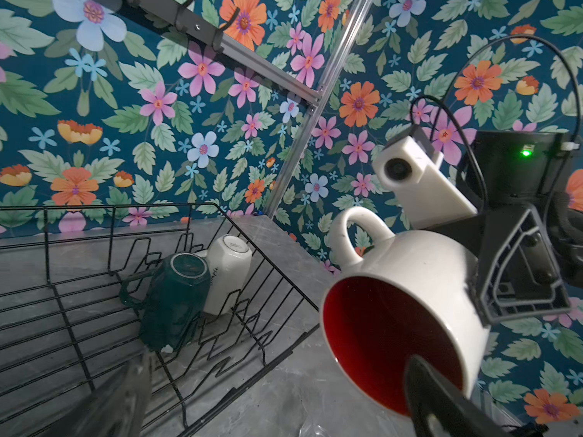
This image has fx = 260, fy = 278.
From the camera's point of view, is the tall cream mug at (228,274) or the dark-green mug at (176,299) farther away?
The tall cream mug is further.
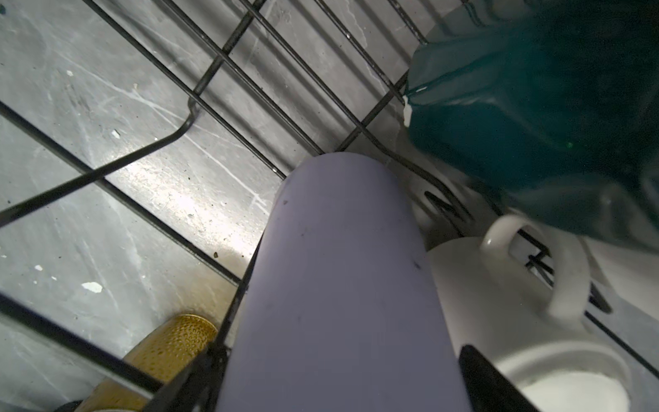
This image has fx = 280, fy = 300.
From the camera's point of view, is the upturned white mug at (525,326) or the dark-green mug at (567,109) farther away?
The upturned white mug is further.
